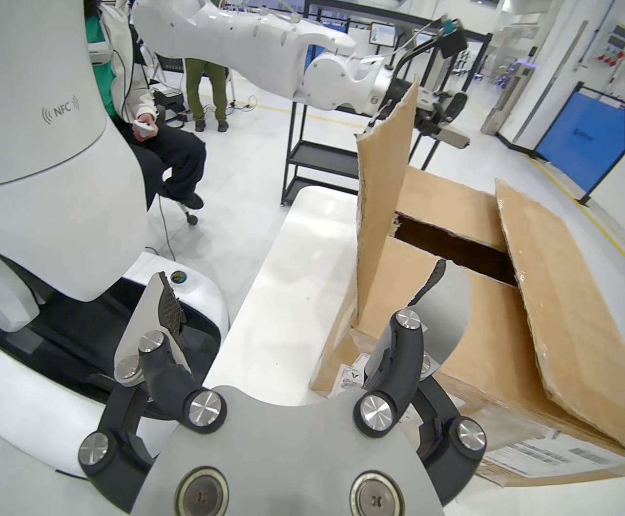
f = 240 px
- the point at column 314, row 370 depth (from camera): 27.1 centimetres
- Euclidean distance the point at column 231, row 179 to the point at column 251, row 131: 87.0 centimetres
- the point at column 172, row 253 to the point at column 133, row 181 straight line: 103.7 centimetres
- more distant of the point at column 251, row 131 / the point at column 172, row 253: the point at column 251, row 131
